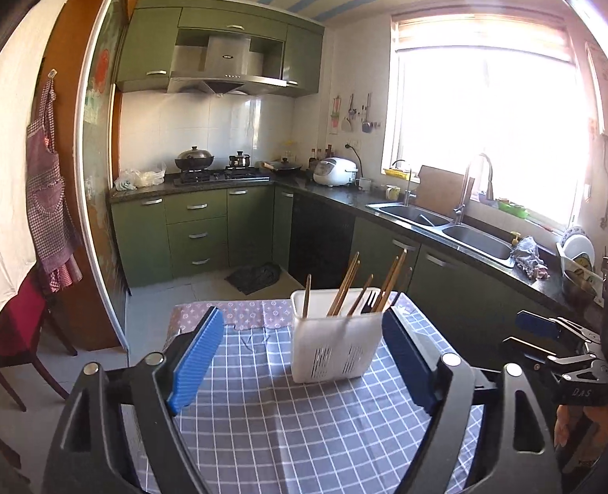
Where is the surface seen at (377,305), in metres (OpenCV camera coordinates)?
(0.113, 0.090, 0.355)

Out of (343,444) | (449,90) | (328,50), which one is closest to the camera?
(343,444)

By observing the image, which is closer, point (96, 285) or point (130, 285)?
point (96, 285)

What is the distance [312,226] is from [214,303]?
3.587 feet

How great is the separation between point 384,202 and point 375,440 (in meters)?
1.34

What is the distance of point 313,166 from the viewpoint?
201.0cm

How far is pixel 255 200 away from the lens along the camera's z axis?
1833 mm

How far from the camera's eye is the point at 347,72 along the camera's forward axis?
5.469ft

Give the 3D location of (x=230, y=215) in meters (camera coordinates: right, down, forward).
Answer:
(-0.555, -0.243, 1.773)

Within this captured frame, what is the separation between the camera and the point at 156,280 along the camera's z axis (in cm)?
161.5

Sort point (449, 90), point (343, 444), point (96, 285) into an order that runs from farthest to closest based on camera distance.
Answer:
point (449, 90)
point (96, 285)
point (343, 444)

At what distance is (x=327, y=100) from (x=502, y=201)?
5.509ft

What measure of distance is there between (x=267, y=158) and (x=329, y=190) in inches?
39.62

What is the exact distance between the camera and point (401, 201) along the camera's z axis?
145.7 centimetres

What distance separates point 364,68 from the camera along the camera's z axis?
5.008 ft

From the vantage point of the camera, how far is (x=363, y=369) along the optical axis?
373 millimetres

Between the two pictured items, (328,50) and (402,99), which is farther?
(328,50)

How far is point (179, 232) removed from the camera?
1.59 meters

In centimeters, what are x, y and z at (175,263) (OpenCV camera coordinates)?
(-98.0, 12.5, 166.0)

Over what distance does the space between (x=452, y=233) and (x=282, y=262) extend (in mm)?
1365

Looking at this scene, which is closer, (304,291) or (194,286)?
(304,291)

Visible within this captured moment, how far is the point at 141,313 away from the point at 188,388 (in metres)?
1.76

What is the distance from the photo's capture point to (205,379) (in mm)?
345
